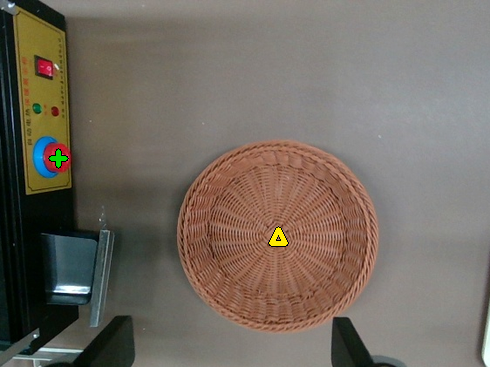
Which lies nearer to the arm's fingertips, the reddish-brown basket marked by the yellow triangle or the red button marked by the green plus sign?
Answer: the reddish-brown basket
